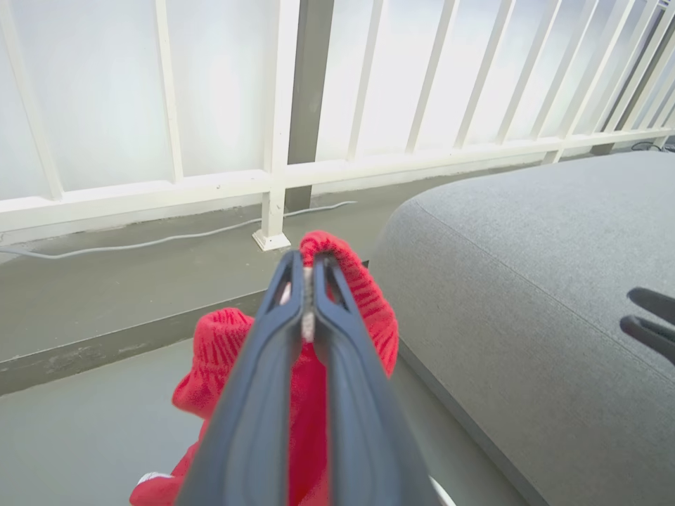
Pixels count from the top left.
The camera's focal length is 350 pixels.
the spot at 164,413 vs the spot at 495,314 farther: the spot at 164,413
distance from camera to the grey seat at pixel 549,281: 42 centimetres
the spot at 643,53 camera depth: 144 centimetres
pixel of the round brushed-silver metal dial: not in view
